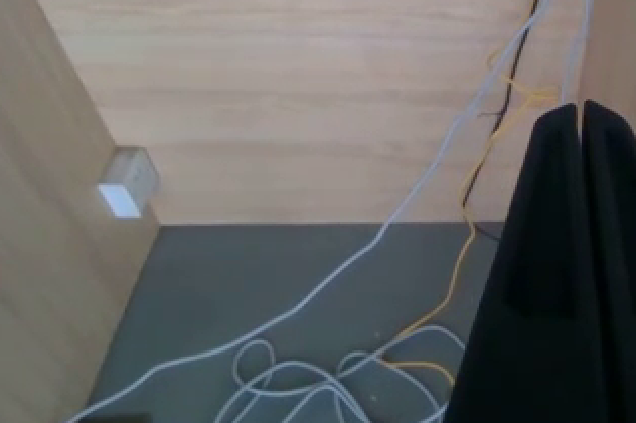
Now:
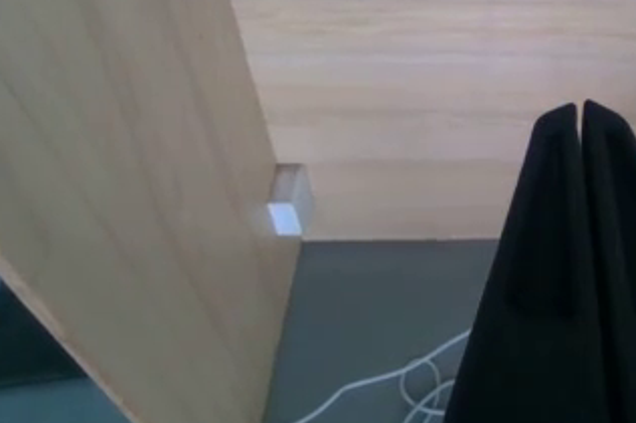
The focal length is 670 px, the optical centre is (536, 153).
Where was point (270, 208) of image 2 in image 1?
[101, 190]
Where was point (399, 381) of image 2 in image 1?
[232, 361]
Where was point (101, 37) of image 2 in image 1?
out of view
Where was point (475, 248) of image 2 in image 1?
[329, 231]
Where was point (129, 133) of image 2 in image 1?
out of view
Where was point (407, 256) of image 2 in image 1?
[263, 240]
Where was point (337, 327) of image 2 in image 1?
[181, 308]
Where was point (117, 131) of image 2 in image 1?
out of view
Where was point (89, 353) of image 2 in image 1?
out of view
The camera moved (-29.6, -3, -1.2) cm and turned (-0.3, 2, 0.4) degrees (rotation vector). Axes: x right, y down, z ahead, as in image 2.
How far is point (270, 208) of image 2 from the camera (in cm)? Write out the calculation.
Match in image 1: (101, 190)
Lens distortion: small
With the camera's turn undone = (101, 190) rotated by (0.3, -2, -0.4) degrees = (67, 191)
Disparity in x = 67 - 270 = -203 px
Pixels from centre = 67 - 536 = -469 px
Depth = (focal length × move right - pixels from centre × move ahead) / disparity = (670 × (-29.6) - (-469) × (-1.2)) / (-203) = (-19832 - 562.8) / (-203) = -20394.8 / (-203) = 100.5 cm
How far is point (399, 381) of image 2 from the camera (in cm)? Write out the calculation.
Match in image 1: (232, 361)
Lens distortion: small
With the camera's turn undone = (232, 361) rotated by (0.3, -2, -0.4) degrees = (205, 363)
Disparity in x = 205 - 399 = -194 px
Pixels from centre = 205 - 536 = -331 px
Depth = (focal length × move right - pixels from centre × move ahead) / disparity = (670 × (-29.6) - (-331) × (-1.2)) / (-194) = (-19832 - 397.2) / (-194) = -20229.2 / (-194) = 104.3 cm
